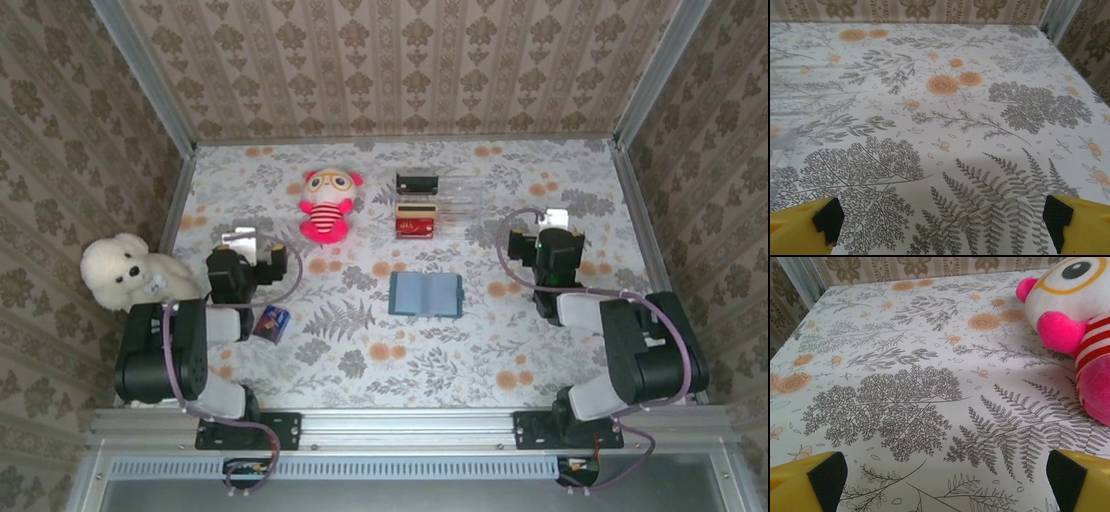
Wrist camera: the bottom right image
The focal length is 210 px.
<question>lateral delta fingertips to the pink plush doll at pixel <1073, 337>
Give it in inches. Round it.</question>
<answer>right: 4 in</answer>
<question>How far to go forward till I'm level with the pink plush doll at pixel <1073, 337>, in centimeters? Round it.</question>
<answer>~10 cm</answer>
